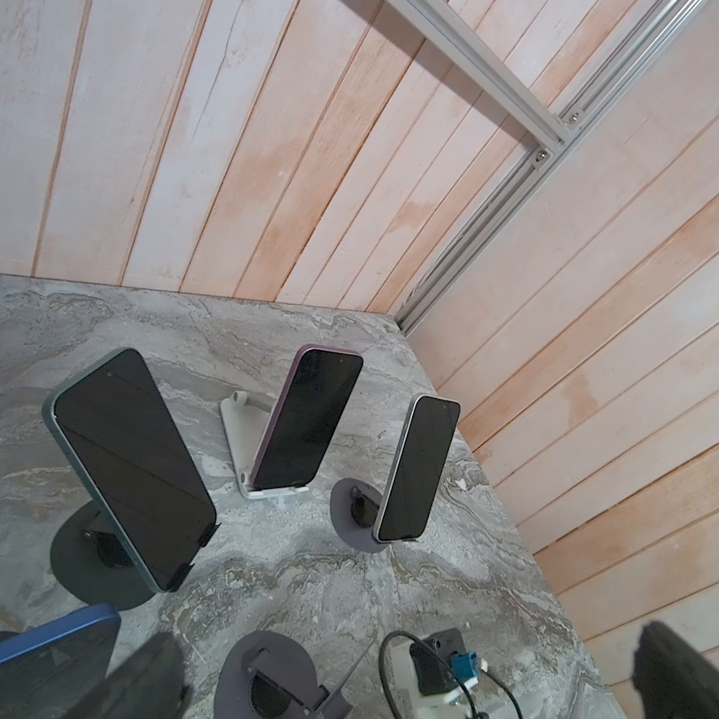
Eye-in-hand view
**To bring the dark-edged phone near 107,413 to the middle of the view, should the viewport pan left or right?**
left

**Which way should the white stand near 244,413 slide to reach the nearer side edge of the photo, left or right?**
left

